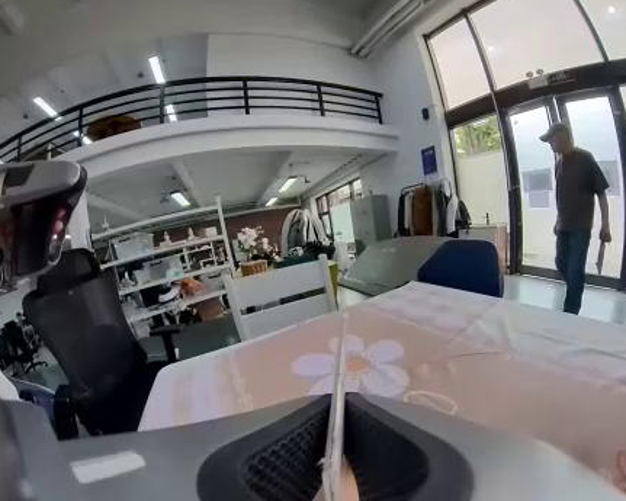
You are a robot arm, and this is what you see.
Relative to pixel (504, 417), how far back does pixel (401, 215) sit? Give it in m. 3.47 m
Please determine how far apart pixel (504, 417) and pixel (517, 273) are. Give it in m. 3.71 m
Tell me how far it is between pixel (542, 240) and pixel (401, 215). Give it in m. 2.24 m
